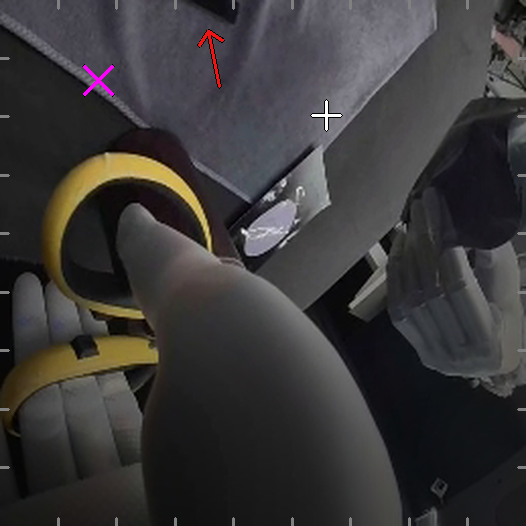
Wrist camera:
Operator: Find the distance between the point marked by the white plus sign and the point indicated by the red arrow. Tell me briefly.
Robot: 15.9 cm or so.
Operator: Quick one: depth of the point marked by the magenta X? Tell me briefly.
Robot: Roughly 14.1 cm.
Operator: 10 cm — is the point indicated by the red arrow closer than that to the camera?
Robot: No.
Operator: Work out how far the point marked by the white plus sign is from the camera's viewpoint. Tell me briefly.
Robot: It's roughly 29.1 cm from the lens.
